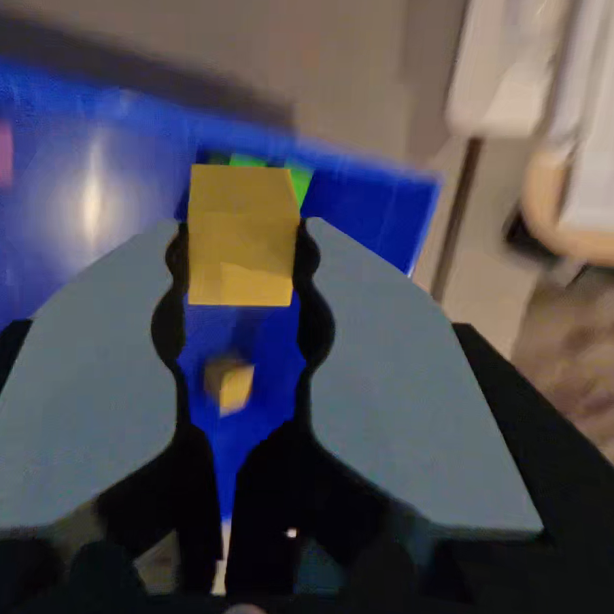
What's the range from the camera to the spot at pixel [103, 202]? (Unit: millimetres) 287 mm or so.
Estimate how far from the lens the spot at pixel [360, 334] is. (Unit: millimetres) It's roughly 94 mm from the lens.
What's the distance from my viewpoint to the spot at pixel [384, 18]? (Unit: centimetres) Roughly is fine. About 36 cm.
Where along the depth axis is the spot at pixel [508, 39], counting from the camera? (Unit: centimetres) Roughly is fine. The depth is 44 cm.
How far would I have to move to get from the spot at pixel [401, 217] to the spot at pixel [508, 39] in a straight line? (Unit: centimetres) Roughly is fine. About 23 cm apart.
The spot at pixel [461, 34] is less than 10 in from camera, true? Nope
